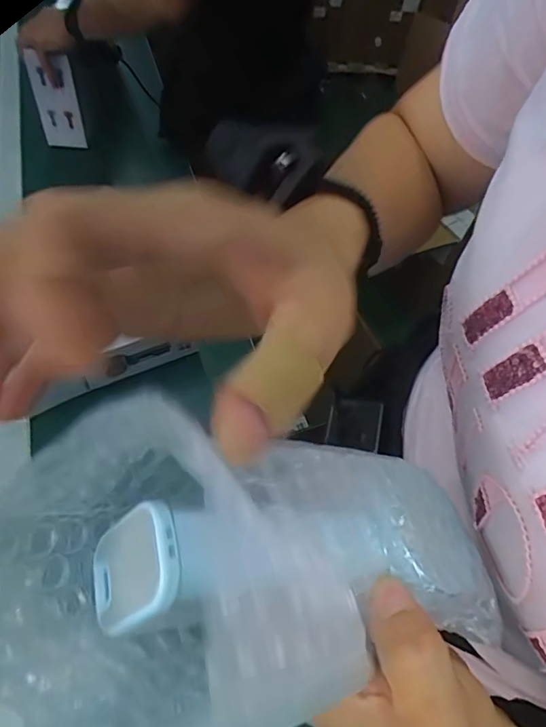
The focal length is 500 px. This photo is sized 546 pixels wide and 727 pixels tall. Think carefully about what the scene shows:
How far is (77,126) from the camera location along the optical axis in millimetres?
802

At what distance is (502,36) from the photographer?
25.6cm

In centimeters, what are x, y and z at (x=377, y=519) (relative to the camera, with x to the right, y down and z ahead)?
(3.9, 5.9, 18.6)

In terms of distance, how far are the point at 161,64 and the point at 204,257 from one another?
2.314ft

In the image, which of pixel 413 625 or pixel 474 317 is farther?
pixel 474 317

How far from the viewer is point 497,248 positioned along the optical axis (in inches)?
8.32

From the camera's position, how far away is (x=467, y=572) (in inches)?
7.80

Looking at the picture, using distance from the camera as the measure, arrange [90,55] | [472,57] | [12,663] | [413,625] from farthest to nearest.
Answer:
[90,55] → [472,57] → [413,625] → [12,663]

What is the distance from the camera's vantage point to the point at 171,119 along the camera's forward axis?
0.860 m

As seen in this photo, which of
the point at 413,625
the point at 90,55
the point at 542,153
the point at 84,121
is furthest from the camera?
the point at 84,121

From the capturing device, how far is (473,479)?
22.1cm

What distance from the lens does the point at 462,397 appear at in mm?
219

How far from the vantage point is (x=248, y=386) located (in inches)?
5.04

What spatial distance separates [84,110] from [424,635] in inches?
35.13

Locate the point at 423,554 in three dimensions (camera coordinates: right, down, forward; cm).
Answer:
(5.7, 7.3, 18.9)

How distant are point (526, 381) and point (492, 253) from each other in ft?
0.202

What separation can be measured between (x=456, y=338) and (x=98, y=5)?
578 mm

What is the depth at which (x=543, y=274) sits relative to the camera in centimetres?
18.0

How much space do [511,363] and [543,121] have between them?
0.334 feet

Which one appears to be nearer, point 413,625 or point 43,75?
point 413,625

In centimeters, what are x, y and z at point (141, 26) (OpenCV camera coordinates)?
(-15.4, -39.5, 58.0)

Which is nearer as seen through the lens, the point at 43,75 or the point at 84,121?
the point at 43,75
